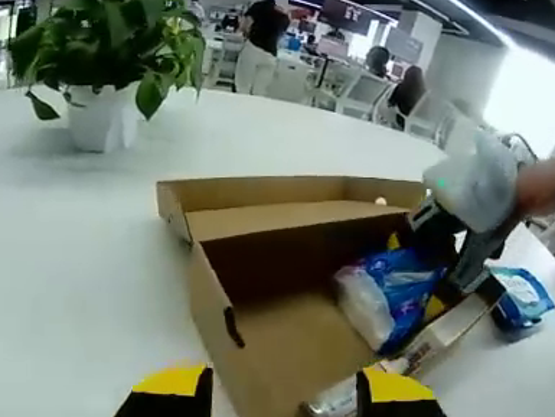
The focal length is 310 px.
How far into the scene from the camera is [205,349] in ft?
0.77

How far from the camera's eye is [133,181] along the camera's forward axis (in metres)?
0.42

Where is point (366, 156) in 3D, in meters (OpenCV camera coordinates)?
(0.231, -0.137, 0.759)

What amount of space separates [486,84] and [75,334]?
563.3cm

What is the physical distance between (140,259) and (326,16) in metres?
3.18

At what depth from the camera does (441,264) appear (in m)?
0.30

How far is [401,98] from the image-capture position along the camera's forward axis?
110.44 inches

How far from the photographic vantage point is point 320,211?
34.6 centimetres

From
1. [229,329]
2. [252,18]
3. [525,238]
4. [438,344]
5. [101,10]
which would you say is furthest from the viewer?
[252,18]

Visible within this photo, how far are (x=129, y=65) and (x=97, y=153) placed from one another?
175 millimetres

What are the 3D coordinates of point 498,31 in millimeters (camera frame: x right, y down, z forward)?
(3322, -2809, 3131)

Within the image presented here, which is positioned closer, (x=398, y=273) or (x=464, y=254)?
(x=464, y=254)

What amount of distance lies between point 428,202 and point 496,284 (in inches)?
5.00

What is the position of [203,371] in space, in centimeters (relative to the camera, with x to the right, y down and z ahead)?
(-2.5, 5.4, 9.0)

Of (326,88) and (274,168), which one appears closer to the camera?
(274,168)

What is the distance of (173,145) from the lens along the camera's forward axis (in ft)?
1.81

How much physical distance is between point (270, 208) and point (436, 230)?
0.660 ft

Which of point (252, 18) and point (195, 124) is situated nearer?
point (195, 124)

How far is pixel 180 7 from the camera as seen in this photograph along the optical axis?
0.41m

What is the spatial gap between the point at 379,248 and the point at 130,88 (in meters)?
0.44

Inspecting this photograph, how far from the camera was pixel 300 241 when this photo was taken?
275mm

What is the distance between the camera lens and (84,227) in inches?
12.44

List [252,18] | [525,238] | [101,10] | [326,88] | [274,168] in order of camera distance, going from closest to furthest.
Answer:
[101,10] → [274,168] → [525,238] → [252,18] → [326,88]
